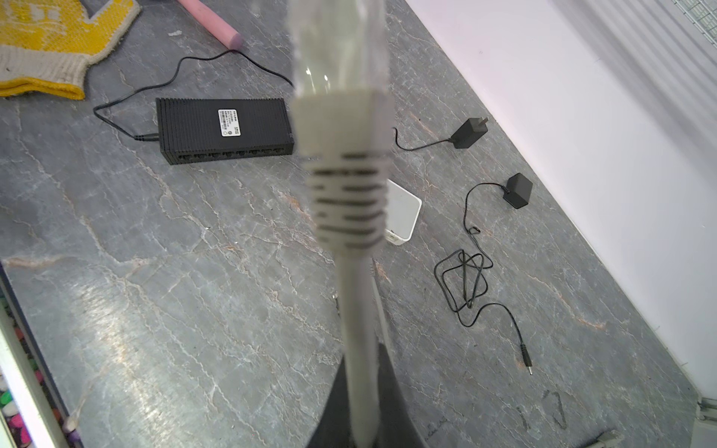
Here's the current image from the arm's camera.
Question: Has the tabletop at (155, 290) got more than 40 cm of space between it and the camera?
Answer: No.

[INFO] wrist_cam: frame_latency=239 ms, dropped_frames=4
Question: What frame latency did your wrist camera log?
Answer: The logged frame latency was 239 ms.

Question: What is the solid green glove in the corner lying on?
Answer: The glove is actually yellow and white, not solid green, and it lies on a grey, marble-patterned surface.

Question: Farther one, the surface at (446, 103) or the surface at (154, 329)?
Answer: surface at (446, 103)

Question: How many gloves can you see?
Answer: You can see one glove, partly in view at the top left.

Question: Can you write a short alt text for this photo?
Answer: Network-style box, power adapters with cables and a work glove scattered on a grey veined surface, seen past a pale tool in the foreground.

